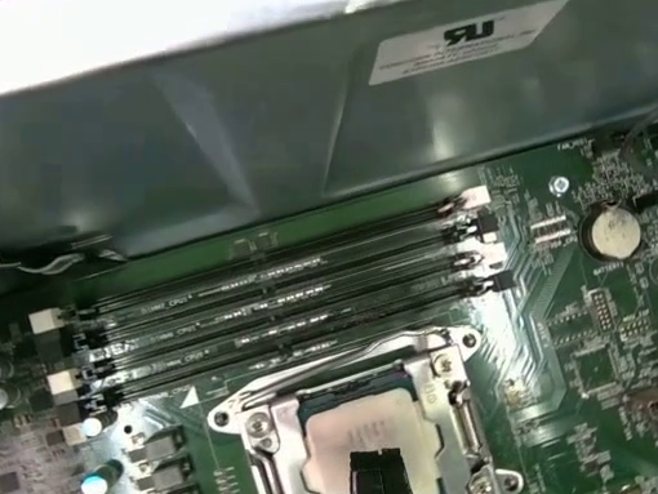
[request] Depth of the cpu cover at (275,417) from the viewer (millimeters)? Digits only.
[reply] 176
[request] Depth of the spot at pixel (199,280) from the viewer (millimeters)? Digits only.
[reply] 183
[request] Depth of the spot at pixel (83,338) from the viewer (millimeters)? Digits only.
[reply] 171
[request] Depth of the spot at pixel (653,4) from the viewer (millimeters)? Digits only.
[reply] 88
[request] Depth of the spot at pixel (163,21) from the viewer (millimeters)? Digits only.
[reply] 39
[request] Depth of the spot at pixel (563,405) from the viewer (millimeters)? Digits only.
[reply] 188
